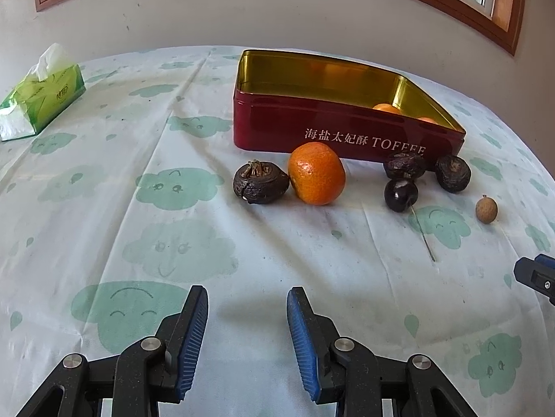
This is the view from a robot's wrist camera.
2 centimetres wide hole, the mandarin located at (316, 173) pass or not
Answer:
no
